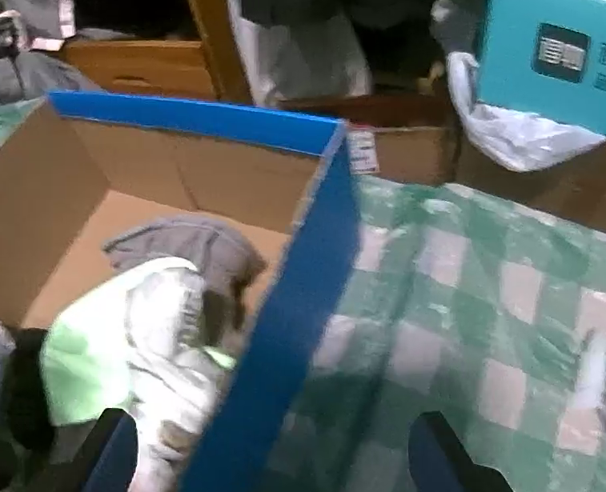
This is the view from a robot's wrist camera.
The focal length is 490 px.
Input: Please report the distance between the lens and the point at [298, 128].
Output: Looks like 245 millimetres.
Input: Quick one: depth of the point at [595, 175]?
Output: 477 millimetres from the camera.
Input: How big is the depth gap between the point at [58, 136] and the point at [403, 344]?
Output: Approximately 58 millimetres.
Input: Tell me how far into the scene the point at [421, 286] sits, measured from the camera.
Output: It's 286 millimetres away.
